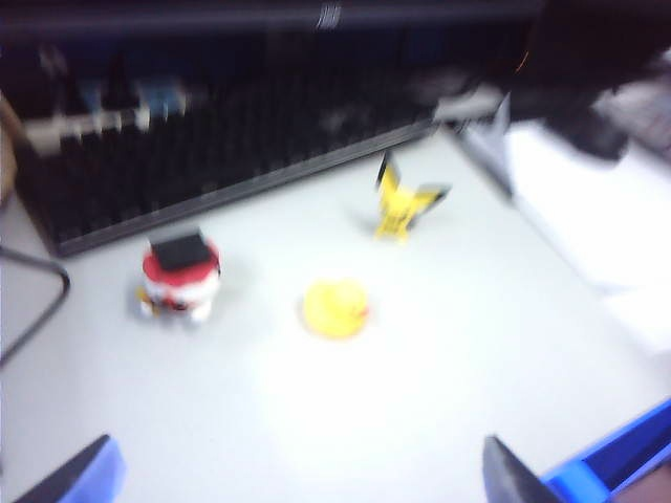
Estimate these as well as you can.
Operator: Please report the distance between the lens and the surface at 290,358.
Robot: about 33.4 cm
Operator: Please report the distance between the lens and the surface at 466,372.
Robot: about 33.8 cm
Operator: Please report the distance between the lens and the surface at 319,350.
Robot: about 34.0 cm
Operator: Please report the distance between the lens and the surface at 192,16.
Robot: about 46.1 cm
